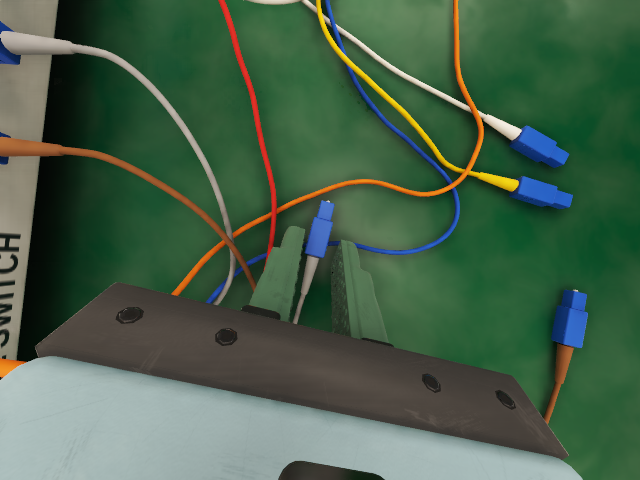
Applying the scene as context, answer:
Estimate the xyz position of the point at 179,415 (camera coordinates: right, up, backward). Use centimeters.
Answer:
(-2.3, -2.8, -4.0)

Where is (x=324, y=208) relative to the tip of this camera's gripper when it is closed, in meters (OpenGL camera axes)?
(0.004, 0.025, -0.006)

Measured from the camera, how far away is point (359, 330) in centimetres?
8.7

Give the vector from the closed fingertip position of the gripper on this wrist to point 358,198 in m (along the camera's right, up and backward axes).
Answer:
(0.027, 0.033, -0.019)

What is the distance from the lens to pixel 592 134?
0.178 metres

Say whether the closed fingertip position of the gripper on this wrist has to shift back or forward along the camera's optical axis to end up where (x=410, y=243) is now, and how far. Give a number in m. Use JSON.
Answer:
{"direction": "forward", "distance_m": 0.018}

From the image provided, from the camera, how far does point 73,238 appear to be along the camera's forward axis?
0.543 feet

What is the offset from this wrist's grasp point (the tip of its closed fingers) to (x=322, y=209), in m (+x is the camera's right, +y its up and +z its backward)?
(0.002, 0.024, -0.006)

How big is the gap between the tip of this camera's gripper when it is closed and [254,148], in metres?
0.083

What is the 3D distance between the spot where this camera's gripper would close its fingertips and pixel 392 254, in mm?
53

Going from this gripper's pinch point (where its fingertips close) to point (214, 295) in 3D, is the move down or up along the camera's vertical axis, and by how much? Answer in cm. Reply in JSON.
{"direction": "down", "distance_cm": 2.7}

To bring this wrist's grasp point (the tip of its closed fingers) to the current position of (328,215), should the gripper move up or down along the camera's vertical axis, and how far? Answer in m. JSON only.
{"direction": "up", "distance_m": 0.020}

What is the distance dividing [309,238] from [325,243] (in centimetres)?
1.1

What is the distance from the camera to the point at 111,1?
174mm

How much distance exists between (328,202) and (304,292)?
5.9 centimetres

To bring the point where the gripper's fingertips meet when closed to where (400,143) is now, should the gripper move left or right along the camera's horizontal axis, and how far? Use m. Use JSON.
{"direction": "right", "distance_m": 0.057}

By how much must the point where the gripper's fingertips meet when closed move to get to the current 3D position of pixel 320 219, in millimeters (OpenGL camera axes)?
(1, 18, -5)

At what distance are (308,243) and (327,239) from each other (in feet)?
0.040

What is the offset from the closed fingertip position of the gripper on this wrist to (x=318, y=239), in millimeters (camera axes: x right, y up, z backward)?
(0, 5, -4)

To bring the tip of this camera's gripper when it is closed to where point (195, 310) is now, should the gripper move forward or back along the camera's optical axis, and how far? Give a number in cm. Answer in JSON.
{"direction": "back", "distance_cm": 9.3}
